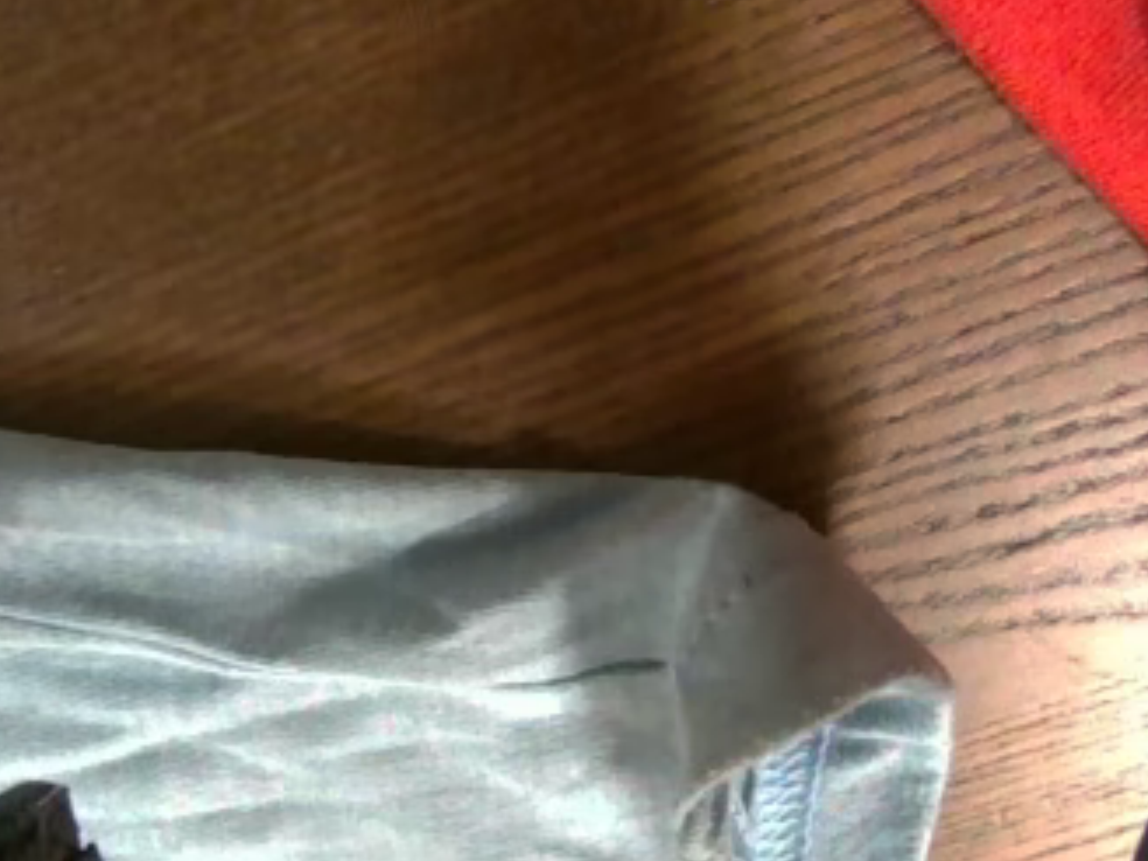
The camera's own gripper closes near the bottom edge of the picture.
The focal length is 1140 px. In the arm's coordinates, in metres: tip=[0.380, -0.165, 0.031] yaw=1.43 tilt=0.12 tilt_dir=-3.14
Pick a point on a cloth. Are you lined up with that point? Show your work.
Cloth: at (491, 733)
Where the gripper would land: (616, 625)
Error right in the image ≈ -0.015 m
Error up in the image ≈ -0.015 m
Image right, in the arm's axes = (cos(yaw), sin(yaw)) = (cos(1.43), sin(1.43)) = (0.140, 0.990)
Image up, in the arm's axes = (-sin(yaw), cos(yaw)) = (-0.990, 0.140)
Move = error right · image right + error up · image up = -0.015 · (0.140, 0.990) + (-0.015) · (-0.990, 0.140) = (0.013, -0.017) m
Goal = tip + move = (0.380, -0.165) + (0.013, -0.017) = (0.393, -0.182) m
Distance to move = √(0.013² + (-0.017)²) = 0.021 m
Lined up (within 0.02 m)? 0.021 ≥ 0.02, so no
